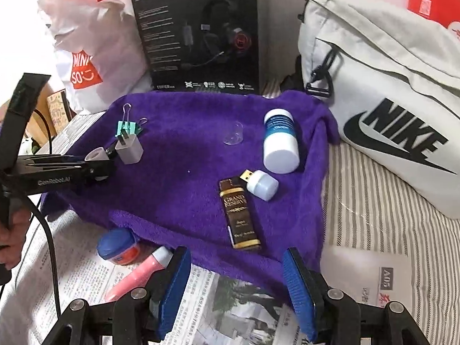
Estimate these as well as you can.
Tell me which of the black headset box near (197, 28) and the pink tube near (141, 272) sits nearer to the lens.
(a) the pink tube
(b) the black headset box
a
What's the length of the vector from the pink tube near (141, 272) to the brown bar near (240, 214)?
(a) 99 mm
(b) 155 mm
a
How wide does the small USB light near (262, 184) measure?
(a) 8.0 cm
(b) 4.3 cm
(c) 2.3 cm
c
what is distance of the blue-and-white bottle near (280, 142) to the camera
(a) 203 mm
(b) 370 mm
a
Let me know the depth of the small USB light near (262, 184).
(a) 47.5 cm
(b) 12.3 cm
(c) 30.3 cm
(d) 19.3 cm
d
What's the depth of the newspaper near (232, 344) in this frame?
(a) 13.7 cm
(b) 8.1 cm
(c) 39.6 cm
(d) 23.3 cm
a
